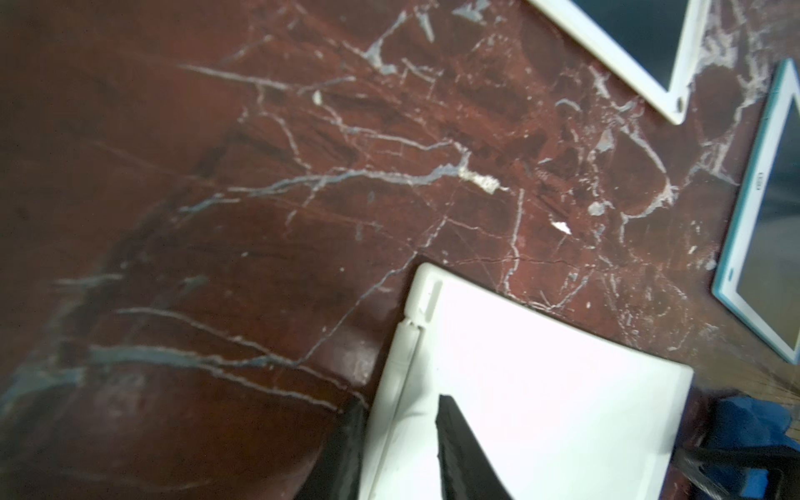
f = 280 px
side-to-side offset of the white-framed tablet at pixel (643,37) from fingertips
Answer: Right: 12.0cm.
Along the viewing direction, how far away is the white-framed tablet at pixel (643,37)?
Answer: Around 13.8cm.
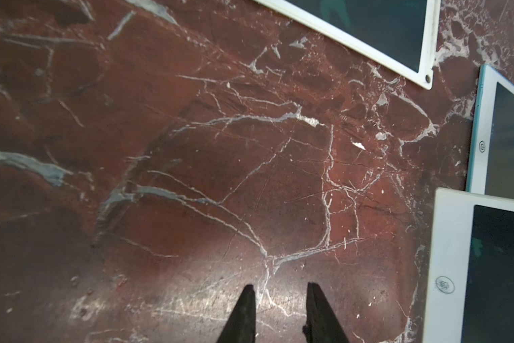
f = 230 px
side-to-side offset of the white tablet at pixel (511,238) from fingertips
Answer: Right: 16.3cm.
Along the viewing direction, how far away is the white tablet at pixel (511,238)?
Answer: Around 16.0cm.
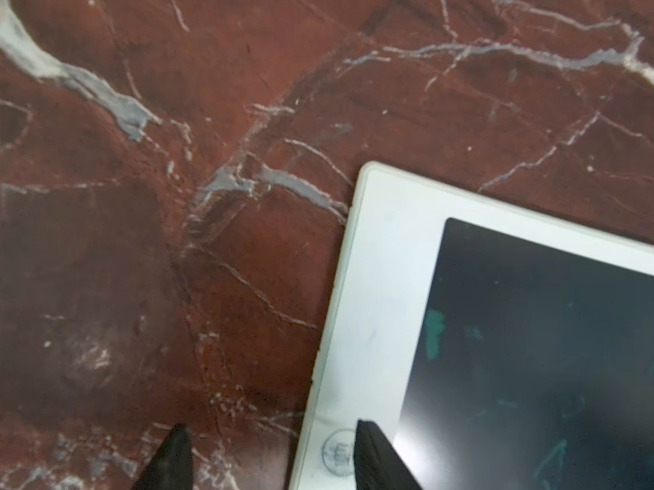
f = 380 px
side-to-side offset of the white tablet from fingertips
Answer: Right: 9.5cm.
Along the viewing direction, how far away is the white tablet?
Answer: Around 11.7cm.
